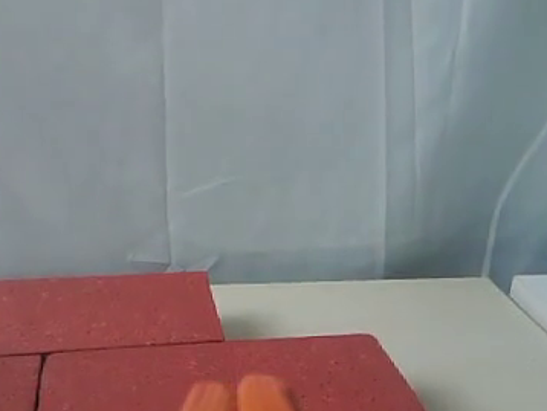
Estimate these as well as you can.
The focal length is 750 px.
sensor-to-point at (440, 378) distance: 23 inches.
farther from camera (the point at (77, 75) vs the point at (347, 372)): The point at (77, 75).
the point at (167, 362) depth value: 20 inches.
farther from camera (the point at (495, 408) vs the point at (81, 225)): The point at (81, 225).
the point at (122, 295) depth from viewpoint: 23 inches.
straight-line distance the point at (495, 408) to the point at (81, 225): 16 inches.
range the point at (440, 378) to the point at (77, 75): 16 inches.
